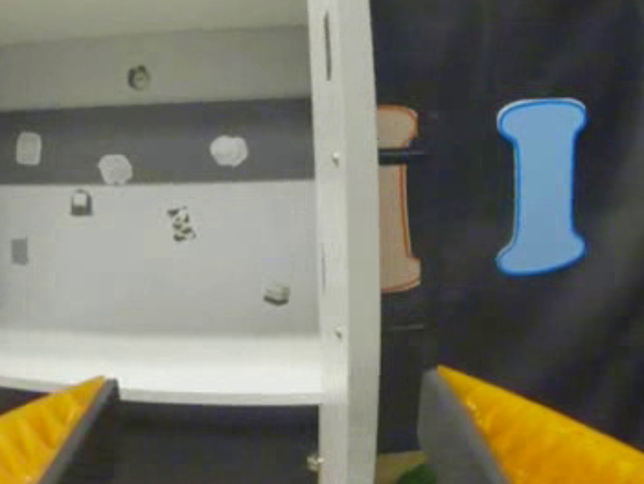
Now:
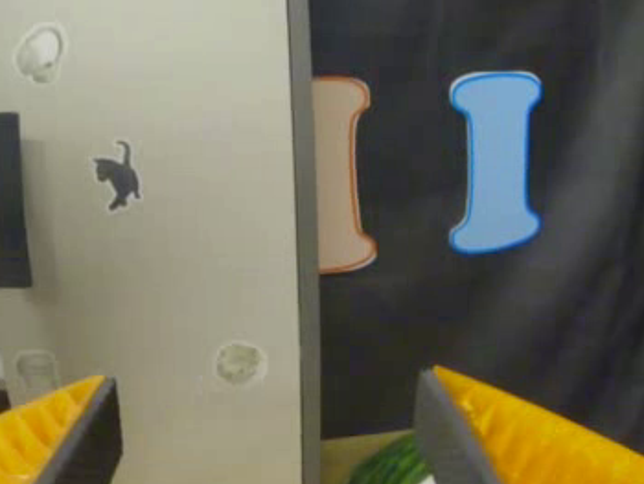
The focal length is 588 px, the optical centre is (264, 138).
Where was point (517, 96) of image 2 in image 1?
[563, 122]
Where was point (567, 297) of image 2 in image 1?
[612, 319]
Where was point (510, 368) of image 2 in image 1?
[556, 387]
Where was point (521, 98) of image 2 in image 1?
[567, 124]
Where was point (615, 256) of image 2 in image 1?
out of view
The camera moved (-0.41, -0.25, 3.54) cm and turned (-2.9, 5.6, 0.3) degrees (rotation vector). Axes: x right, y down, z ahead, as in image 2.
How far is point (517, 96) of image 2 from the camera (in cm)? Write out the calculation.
In image 1: (563, 122)
Lens distortion: too large to triangulate
Estimated depth ≈ 84.2 cm
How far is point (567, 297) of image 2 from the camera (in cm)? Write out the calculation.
In image 1: (612, 319)
Lens distortion: too large to triangulate
Estimated depth ≈ 87.4 cm
